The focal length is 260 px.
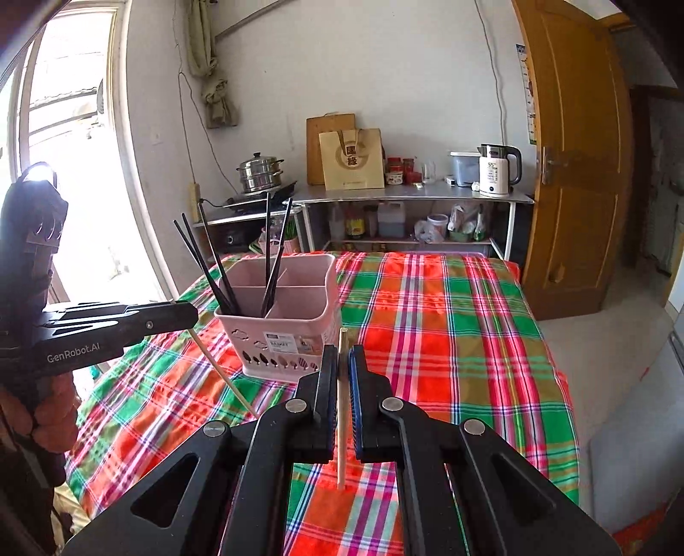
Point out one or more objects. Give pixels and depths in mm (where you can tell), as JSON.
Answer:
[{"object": "pink divided basket", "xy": [291, 329], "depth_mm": 281}, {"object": "bright window", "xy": [64, 171]}]

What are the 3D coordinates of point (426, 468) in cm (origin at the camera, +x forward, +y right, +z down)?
(5.0, 2.1, 4.3)

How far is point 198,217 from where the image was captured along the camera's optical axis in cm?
139.2

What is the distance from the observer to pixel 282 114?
138.2 cm

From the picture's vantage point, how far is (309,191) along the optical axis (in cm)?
135.7

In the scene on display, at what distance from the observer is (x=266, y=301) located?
30.1 cm

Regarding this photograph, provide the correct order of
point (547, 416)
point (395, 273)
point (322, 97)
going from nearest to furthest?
point (547, 416), point (395, 273), point (322, 97)

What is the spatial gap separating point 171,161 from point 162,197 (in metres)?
0.218

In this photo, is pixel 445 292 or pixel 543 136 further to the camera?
pixel 543 136

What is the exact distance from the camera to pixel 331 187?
4.285 feet

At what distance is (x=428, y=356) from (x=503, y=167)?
995 mm

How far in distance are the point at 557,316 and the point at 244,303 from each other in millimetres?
1708

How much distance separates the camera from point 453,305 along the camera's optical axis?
42.4 centimetres

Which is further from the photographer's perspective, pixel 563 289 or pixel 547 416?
pixel 563 289

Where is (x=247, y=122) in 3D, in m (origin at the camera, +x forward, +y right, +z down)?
(1.432, -0.618, -1.103)

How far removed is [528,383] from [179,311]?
377 mm

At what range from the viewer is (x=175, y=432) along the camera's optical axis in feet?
0.856

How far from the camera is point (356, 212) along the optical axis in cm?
150.0
